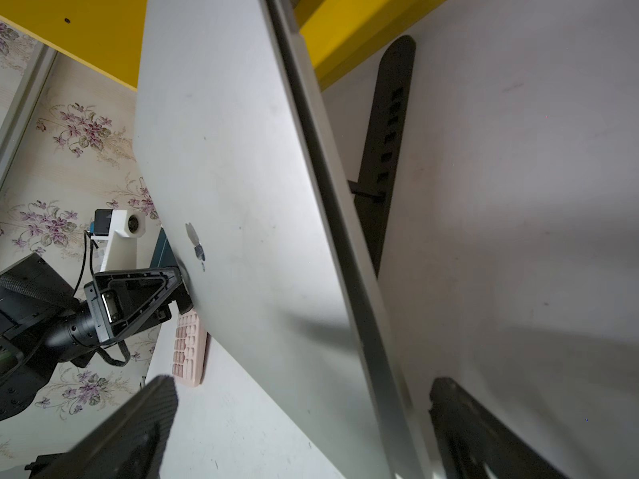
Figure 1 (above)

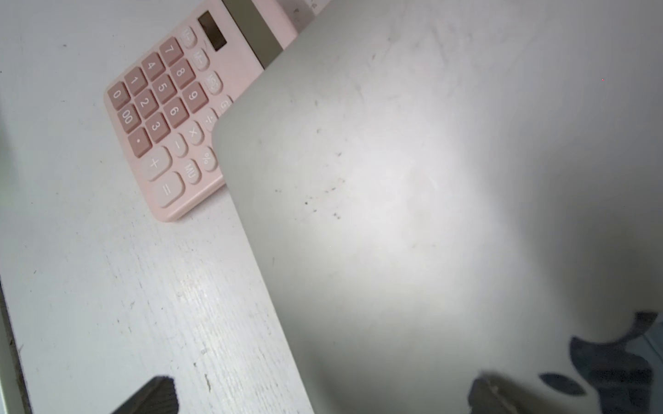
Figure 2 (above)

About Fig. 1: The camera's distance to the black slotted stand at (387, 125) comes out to 19.0 cm.
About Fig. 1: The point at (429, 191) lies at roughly 15.6 cm from the camera.
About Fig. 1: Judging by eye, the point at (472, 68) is 15.7 cm from the camera.
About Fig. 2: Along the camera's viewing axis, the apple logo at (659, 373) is 8.0 cm out.
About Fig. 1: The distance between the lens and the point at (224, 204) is 12.2 cm.
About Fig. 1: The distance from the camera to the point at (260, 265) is 11.6 cm.
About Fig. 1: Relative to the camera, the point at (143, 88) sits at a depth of 16.6 cm.
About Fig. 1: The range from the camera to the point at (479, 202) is 13.4 cm.
